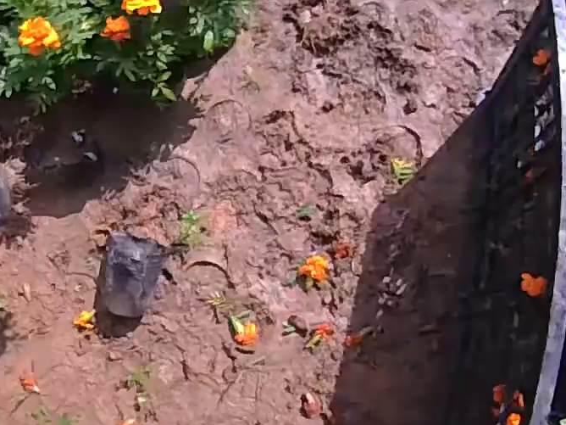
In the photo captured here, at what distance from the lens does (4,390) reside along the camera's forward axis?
21.26 inches

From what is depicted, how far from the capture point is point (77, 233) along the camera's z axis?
594 millimetres

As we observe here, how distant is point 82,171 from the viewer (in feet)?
1.96

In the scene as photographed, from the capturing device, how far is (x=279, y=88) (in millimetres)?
640

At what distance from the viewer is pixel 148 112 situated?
2.043ft

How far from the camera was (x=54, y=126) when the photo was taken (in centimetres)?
59.7

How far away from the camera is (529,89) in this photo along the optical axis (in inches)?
17.57

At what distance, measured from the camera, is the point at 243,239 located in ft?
1.96

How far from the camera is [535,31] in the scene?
0.45 m
